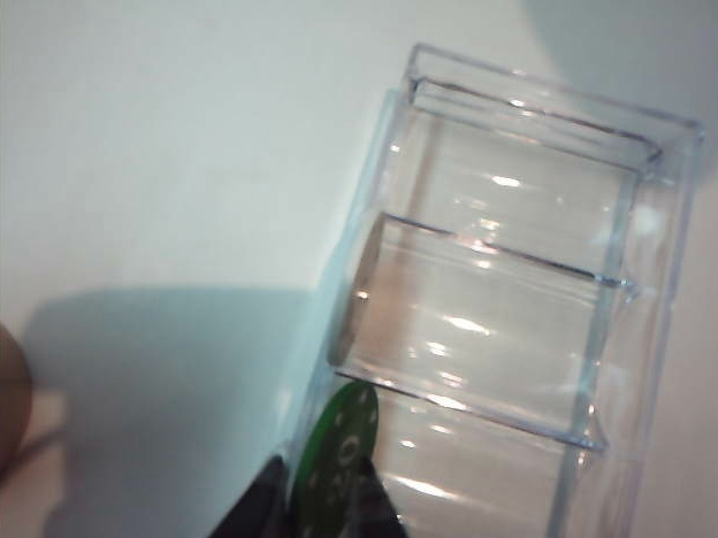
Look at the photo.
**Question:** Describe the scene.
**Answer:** A clear plastic tray with divided compartments sits on a pale surface. A dark gripper at the bottom edge is at a green disc with light markings, and another disc stands on edge in a neighbouring compartment. Soft shadows fall across the surface.

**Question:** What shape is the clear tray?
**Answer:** Rectangular

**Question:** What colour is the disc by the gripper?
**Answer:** Green

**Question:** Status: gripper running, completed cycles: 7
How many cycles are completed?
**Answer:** The gripper has completed 7 cycles.

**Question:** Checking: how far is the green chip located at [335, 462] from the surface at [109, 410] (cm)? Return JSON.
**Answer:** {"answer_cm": 7.0}

